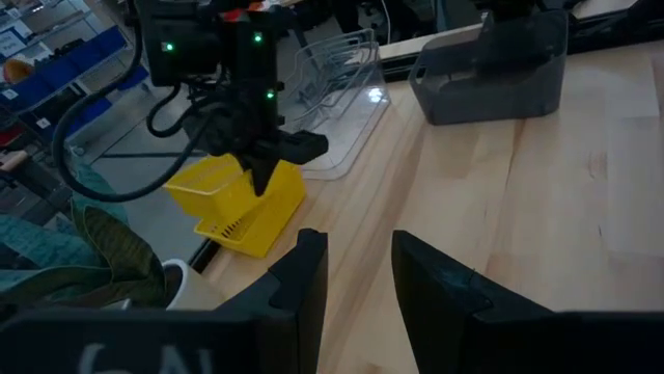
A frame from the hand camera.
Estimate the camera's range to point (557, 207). About 34.9 centimeters.
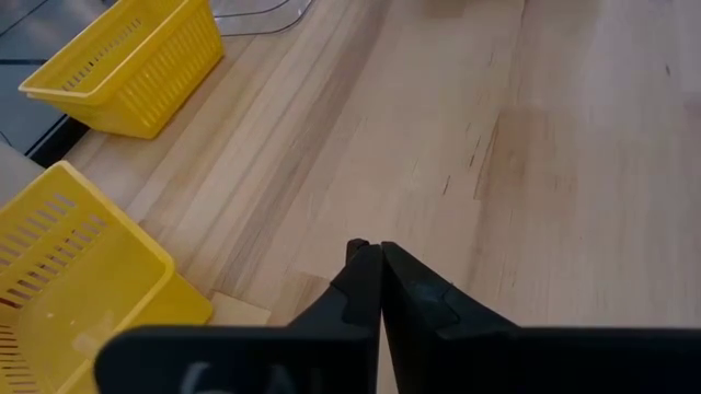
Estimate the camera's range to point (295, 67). About 32.2 centimeters.
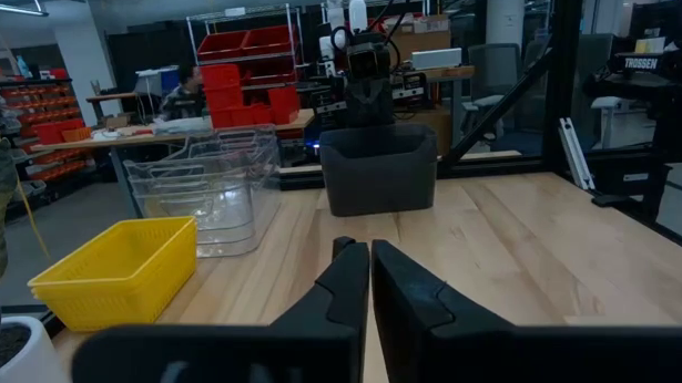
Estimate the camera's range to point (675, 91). About 58.3 centimeters.
